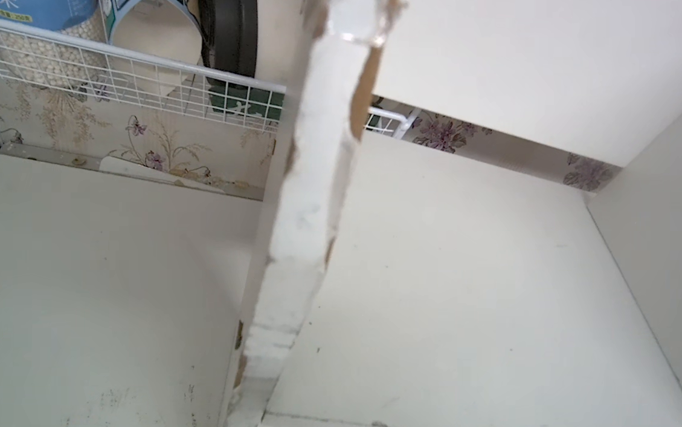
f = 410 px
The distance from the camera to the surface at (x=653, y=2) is 6.7 inches.
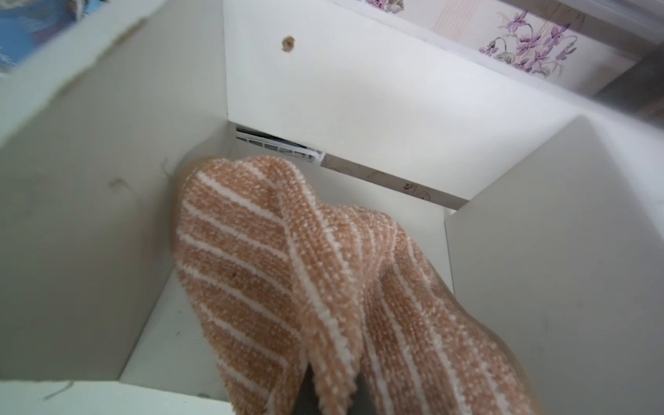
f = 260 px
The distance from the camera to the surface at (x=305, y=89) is 5.6 inches.
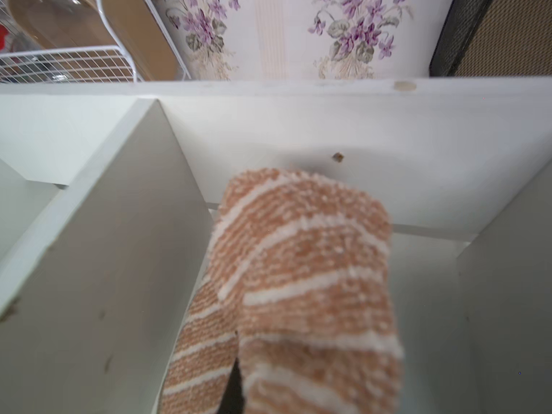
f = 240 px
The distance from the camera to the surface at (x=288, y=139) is 4.9 inches.
